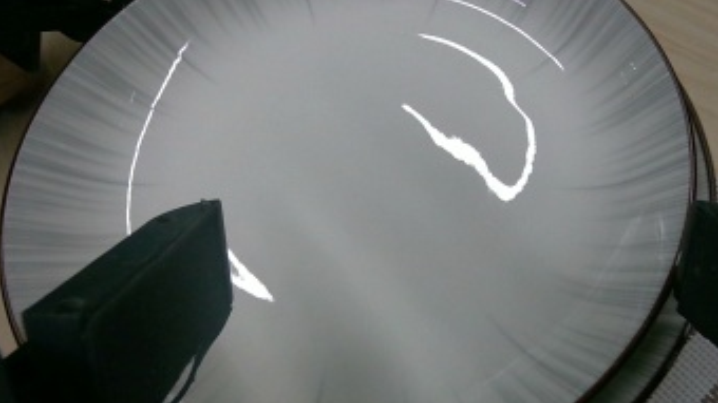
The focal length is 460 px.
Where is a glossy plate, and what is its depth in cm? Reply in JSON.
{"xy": [404, 87], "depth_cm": 18.1}
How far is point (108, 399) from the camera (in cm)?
5.2
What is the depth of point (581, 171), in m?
0.153
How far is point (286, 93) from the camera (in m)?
0.187
